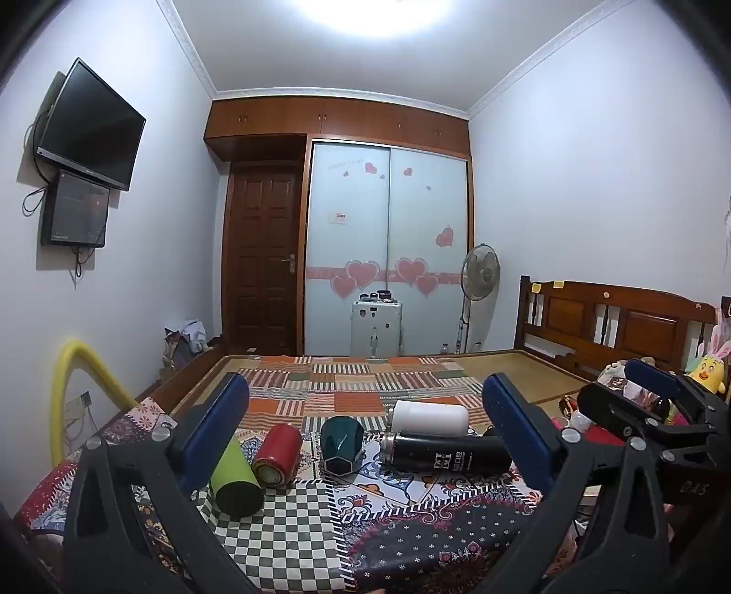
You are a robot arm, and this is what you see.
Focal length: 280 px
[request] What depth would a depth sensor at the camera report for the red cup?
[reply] 34.3 centimetres
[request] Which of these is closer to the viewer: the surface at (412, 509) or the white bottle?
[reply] The surface at (412, 509)
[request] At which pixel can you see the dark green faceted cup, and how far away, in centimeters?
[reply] (341, 446), 37.6 centimetres
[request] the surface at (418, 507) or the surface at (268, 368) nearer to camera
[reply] The surface at (418, 507)
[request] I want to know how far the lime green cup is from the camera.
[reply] 25.6 centimetres
